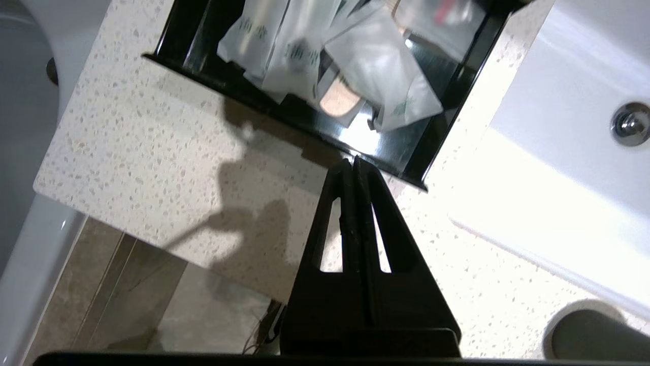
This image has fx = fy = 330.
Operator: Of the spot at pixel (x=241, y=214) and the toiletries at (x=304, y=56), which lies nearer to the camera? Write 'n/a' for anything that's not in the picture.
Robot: toiletries at (x=304, y=56)
